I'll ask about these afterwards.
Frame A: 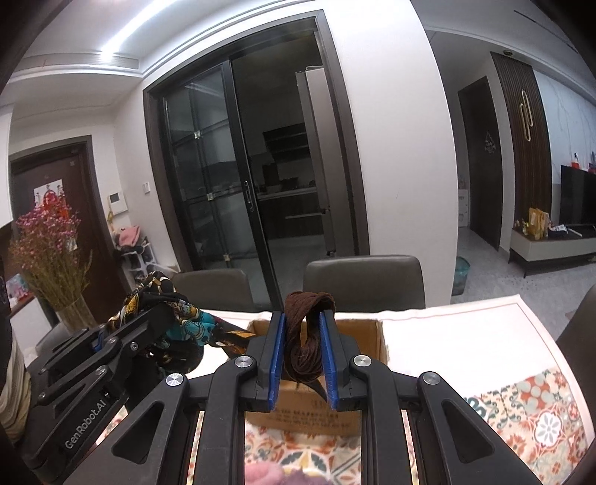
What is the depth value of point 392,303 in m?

0.6 m.

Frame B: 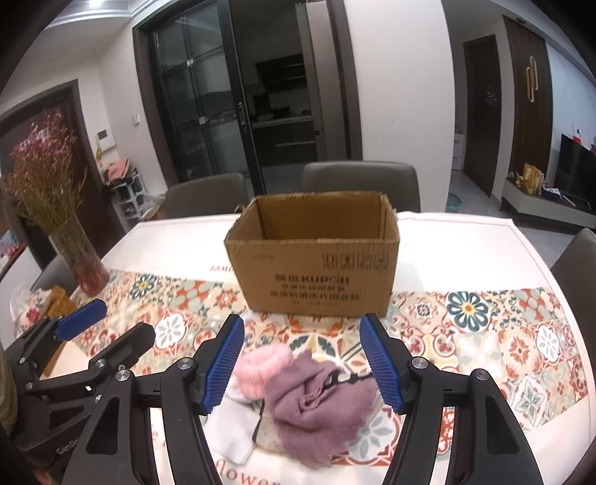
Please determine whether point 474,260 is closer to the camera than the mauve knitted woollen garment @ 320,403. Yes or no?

No.

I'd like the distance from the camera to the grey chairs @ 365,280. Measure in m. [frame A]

0.7 m.

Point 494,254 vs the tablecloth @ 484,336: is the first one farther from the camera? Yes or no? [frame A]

Yes.

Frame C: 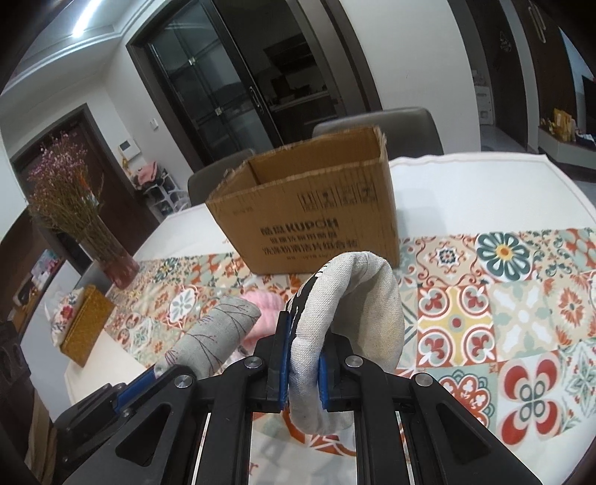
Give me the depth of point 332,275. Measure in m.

0.1 m.

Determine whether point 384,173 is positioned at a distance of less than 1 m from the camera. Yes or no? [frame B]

Yes.

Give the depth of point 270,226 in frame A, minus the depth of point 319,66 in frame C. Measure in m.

2.5 m.

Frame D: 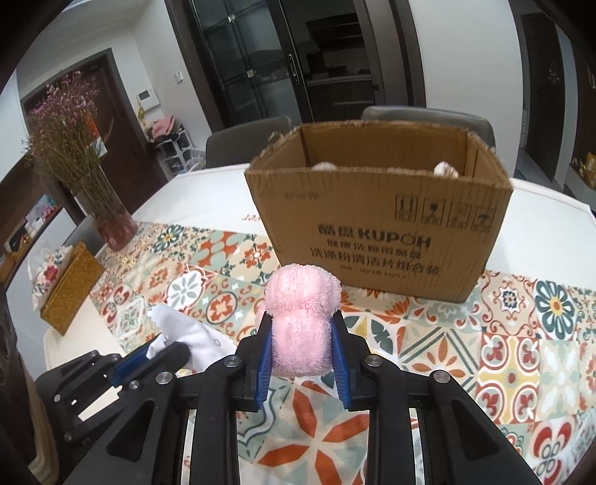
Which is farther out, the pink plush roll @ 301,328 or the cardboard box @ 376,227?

The cardboard box.

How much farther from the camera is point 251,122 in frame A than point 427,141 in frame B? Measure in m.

2.0 m.

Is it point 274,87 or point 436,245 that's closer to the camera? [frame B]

Point 436,245.

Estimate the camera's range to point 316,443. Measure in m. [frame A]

0.3 m.

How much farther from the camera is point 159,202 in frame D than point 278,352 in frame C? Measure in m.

0.6 m.

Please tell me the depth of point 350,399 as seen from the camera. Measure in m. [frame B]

0.2 m.

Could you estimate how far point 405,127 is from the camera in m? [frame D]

0.2 m.

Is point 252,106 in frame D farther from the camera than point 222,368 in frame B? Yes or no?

Yes.

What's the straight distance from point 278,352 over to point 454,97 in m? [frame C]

1.4 m.

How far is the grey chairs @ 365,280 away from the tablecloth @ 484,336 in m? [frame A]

0.4 m.

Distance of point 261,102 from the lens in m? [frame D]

1.4 m.

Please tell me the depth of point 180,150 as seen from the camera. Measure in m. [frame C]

1.6 m.

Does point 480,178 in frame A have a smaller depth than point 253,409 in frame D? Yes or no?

No.

